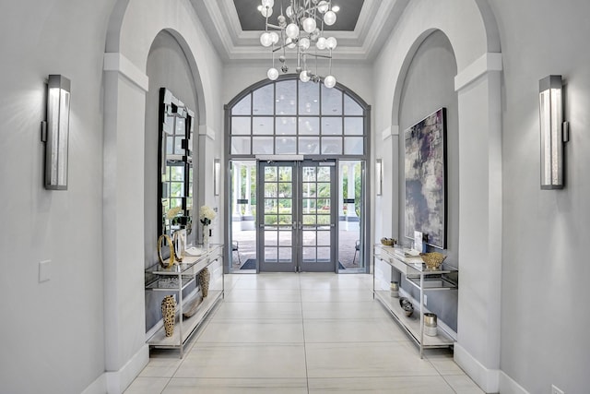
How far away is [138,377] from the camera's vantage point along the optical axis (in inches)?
115

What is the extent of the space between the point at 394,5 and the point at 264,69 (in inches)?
112

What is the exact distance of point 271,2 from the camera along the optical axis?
303 cm

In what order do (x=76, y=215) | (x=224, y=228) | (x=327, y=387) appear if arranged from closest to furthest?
(x=76, y=215), (x=327, y=387), (x=224, y=228)

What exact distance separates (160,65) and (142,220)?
5.89ft

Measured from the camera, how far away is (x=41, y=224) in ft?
6.56

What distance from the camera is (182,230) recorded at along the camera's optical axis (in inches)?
157

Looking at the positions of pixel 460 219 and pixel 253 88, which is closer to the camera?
pixel 460 219

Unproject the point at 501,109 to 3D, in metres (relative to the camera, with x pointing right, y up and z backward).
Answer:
(1.58, 0.67, -2.68)

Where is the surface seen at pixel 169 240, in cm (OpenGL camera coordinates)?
(-124, -43, -345)

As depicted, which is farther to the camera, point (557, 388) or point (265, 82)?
point (265, 82)

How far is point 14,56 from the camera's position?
1.79 m

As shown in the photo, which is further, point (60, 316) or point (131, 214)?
point (131, 214)

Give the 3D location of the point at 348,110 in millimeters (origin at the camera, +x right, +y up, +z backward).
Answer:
(1044, 1706, -6895)

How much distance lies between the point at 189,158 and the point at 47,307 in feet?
9.34

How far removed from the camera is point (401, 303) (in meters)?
4.28

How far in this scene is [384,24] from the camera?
5160 millimetres

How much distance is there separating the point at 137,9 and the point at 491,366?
4070mm

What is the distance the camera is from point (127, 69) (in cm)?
275

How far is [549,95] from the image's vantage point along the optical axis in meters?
2.07

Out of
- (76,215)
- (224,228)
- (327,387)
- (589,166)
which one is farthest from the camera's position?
(224,228)

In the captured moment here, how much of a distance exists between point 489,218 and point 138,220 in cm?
287

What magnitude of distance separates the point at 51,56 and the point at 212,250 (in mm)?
2828
